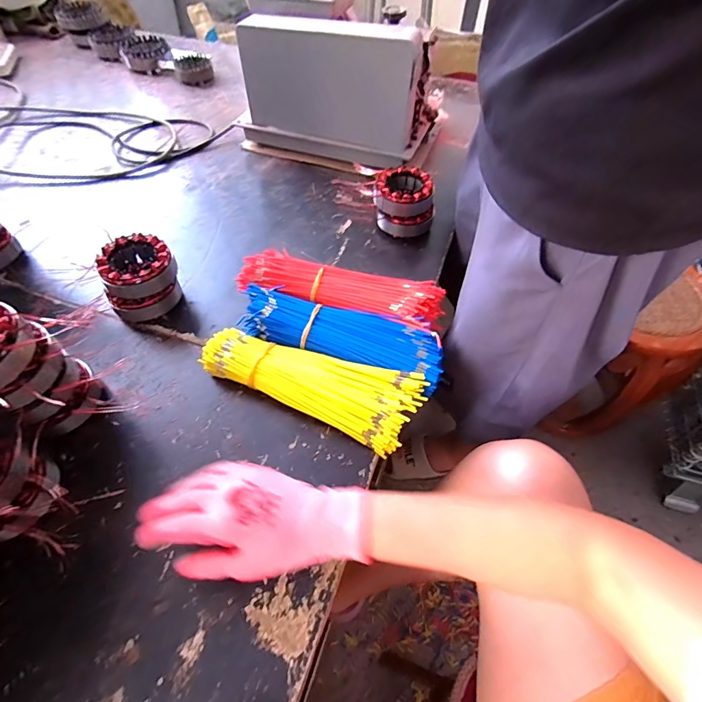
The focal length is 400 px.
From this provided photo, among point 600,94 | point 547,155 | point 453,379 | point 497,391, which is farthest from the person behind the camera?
point 453,379

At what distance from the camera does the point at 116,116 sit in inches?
32.97

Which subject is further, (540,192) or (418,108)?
(418,108)

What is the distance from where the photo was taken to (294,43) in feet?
2.045

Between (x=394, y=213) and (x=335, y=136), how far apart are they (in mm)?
242

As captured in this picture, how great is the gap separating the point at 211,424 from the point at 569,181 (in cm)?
40.5

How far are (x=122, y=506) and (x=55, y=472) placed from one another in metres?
0.075

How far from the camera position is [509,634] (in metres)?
0.371

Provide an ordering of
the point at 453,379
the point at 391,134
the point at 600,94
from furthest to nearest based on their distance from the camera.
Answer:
the point at 391,134 > the point at 453,379 > the point at 600,94

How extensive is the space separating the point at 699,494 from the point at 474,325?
3.072ft

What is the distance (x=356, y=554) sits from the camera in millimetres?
302

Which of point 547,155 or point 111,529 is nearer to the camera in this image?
point 547,155

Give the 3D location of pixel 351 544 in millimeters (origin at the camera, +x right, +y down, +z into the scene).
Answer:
(0, 149, 301)

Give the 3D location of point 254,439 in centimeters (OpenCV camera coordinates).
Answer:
(-10.6, 9.7, 43.1)

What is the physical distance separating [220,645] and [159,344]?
337mm

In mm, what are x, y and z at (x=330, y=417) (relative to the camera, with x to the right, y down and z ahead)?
(-22, 72, 423)

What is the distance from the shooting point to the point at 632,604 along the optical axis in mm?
245

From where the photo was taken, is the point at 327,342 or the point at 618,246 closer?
the point at 618,246

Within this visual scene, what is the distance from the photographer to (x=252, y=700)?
0.301 m

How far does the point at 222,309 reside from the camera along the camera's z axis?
1.770 feet

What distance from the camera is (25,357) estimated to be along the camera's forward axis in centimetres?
35.0

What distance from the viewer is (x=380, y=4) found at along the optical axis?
1663 millimetres

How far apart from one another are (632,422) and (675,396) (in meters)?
0.107
